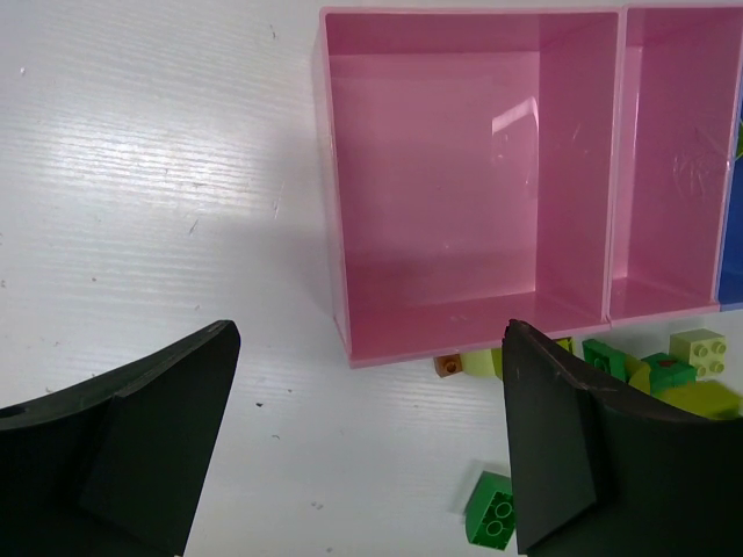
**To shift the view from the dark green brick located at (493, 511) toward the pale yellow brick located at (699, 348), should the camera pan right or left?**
Right

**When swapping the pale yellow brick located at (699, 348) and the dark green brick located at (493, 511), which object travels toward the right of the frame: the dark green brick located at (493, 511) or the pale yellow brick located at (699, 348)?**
The dark green brick

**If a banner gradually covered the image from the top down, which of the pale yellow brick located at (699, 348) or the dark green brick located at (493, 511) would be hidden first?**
The pale yellow brick

